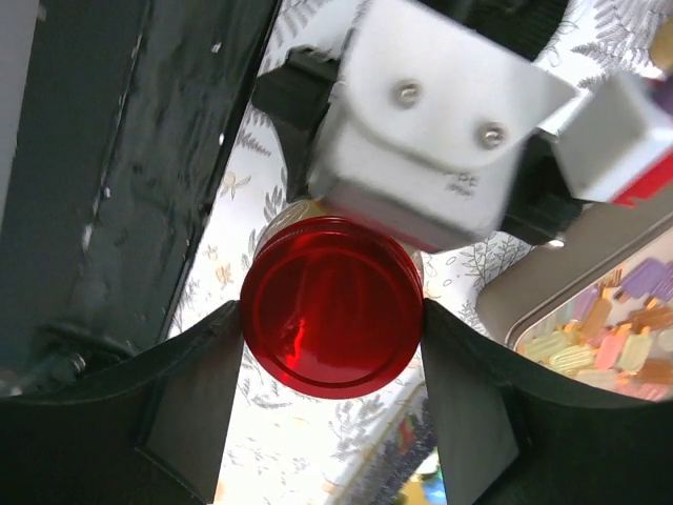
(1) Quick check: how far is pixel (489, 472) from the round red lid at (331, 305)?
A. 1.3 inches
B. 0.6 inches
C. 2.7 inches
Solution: C
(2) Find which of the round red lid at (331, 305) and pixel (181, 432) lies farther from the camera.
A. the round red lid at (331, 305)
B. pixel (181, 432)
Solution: A
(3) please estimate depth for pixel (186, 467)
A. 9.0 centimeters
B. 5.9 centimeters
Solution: A
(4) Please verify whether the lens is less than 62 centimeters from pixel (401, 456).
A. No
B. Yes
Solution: B
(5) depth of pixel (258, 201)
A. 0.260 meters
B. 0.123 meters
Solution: A
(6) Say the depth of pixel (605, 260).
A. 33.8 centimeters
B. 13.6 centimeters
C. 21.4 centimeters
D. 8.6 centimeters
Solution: C
